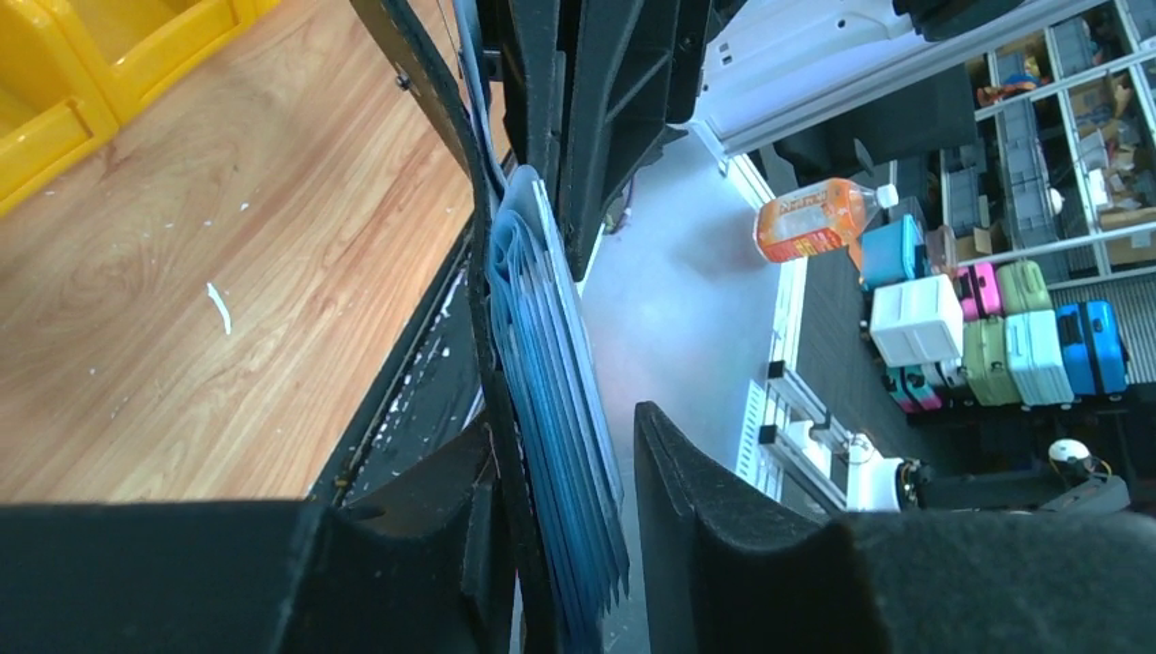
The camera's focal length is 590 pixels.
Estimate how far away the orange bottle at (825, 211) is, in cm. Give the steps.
Real size: about 10.4 cm
Endpoints: (823, 251), (828, 180)
Size in pixels = sqrt((828 - 823)^2 + (251 - 180)^2) = 71 px
Depth = focal length * real size / size in pixels = 590 * 10.4 / 71 = 86.4 cm
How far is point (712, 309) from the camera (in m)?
0.807
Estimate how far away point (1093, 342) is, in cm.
339.6
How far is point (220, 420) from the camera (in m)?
0.357
